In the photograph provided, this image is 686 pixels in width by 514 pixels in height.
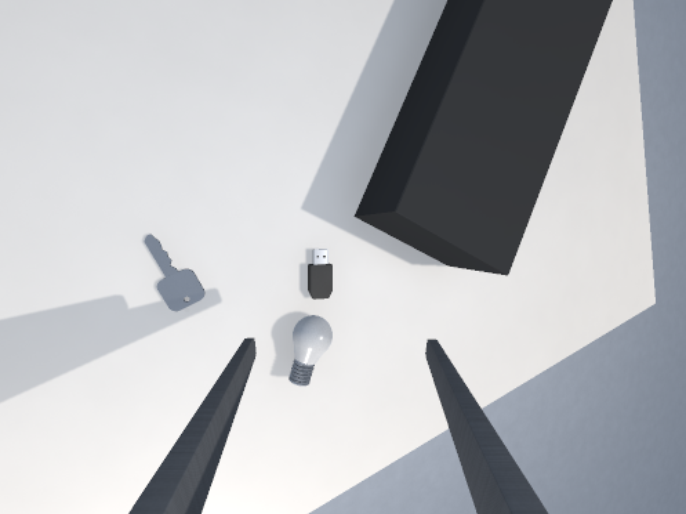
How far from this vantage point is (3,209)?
17.0cm

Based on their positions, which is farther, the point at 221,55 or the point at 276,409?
the point at 276,409

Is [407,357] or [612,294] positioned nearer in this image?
[407,357]

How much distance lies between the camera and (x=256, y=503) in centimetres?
23.8

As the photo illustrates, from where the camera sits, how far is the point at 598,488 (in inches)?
69.32

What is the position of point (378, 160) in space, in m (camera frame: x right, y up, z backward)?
(0.030, 0.082, -0.248)

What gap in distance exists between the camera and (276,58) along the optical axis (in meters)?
0.216

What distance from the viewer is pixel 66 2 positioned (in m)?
0.172

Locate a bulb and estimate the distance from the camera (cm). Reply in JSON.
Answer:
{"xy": [308, 347], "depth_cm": 21.2}

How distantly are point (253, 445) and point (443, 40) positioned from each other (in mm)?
352

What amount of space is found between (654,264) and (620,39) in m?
2.153

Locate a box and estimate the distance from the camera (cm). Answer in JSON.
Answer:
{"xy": [483, 122], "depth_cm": 20.2}

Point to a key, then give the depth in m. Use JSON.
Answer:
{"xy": [174, 279], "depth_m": 0.201}

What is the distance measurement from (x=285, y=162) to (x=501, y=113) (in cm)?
16.1

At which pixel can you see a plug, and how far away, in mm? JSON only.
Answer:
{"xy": [320, 275], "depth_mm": 230}

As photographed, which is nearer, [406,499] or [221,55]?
[221,55]

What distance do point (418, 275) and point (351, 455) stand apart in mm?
173

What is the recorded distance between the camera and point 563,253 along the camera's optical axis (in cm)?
34.4

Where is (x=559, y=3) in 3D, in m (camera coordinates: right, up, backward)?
(0.163, 0.191, -0.218)

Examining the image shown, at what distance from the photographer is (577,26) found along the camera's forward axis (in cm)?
22.7

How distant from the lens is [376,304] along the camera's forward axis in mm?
261
